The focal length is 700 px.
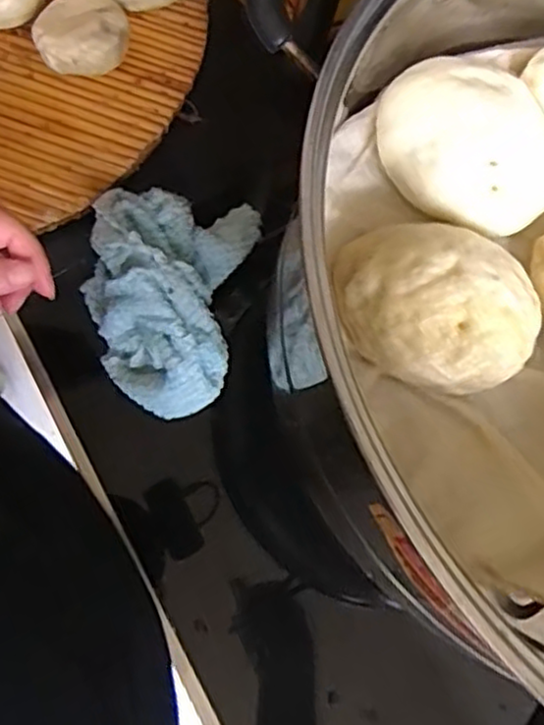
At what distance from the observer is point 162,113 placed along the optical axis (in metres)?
0.556

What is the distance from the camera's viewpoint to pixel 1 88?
53.7 cm

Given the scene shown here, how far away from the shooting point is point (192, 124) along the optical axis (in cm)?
57.3

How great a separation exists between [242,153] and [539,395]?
0.316 m

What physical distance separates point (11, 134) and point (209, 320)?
0.228 metres

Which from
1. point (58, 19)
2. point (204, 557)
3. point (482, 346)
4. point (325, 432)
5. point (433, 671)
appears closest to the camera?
point (482, 346)

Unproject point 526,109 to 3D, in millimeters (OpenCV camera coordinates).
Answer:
(136, -136, 368)

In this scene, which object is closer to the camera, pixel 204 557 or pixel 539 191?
pixel 539 191

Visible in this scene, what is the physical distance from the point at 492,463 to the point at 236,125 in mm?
354

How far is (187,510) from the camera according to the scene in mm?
1077

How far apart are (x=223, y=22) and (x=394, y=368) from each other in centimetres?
40.2

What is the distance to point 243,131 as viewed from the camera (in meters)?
0.576

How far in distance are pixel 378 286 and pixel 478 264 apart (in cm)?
4.6

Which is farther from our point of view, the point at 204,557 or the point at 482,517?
the point at 204,557

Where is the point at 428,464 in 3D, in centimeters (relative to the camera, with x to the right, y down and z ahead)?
(7.1, 4.2, 35.7)

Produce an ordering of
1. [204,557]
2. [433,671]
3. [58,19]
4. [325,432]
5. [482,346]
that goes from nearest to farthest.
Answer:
1. [482,346]
2. [325,432]
3. [58,19]
4. [433,671]
5. [204,557]

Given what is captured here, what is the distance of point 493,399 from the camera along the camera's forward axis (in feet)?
1.243

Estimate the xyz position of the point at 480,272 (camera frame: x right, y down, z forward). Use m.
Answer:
(0.095, -0.044, 0.335)

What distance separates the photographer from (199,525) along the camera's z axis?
1109 millimetres

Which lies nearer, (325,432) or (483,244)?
(483,244)

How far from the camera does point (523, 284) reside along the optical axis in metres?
0.348

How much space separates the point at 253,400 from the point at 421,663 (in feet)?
1.184

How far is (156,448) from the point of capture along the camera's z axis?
3.552 ft
